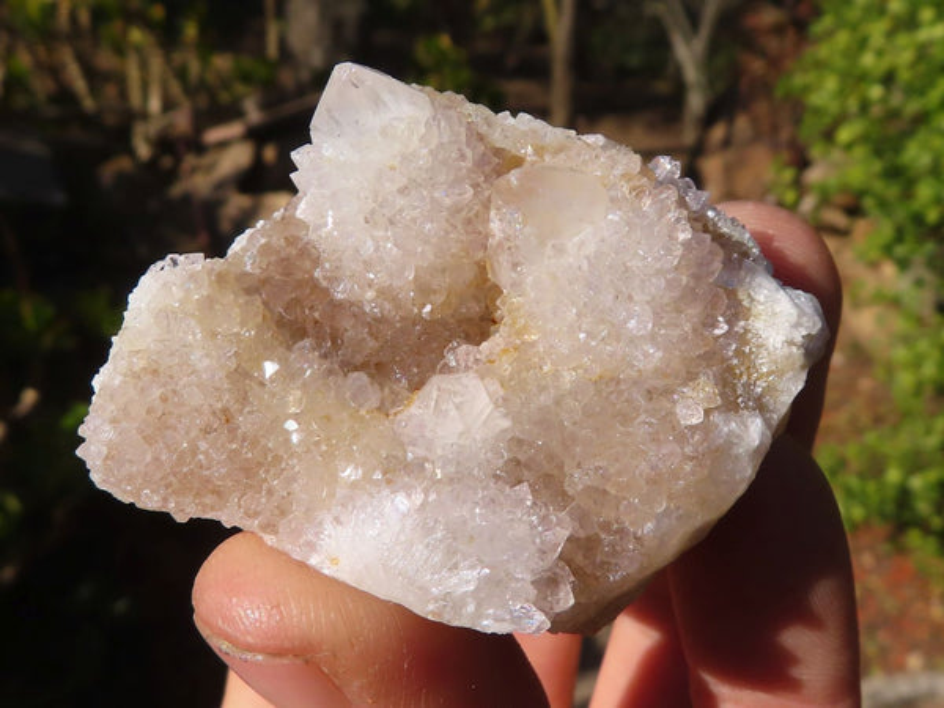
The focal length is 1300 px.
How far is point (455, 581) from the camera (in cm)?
11.8
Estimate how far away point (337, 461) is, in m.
0.122
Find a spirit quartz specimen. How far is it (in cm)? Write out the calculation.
Location: (457, 367)
Opposite edges: (98, 379), (822, 348)
Span in the image = √((822 − 98)² + (379 − 348)²) = 725 px
Physical span ≈ 6.9 cm
Distance = focal length × physical span / span in the image = 1300 × 6.9 / 725 = 12.4 cm
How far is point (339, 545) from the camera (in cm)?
12.1
